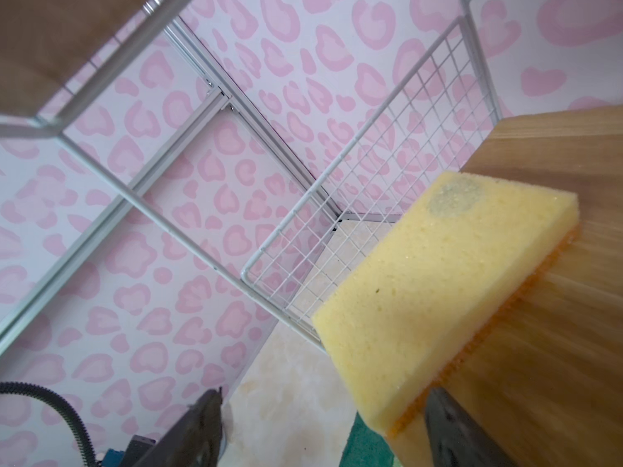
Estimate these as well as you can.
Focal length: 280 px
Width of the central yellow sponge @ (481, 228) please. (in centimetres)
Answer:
about 6.5 cm
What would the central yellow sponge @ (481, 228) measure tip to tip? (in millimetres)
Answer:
about 113 mm
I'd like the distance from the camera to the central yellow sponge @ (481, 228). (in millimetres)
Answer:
about 123 mm
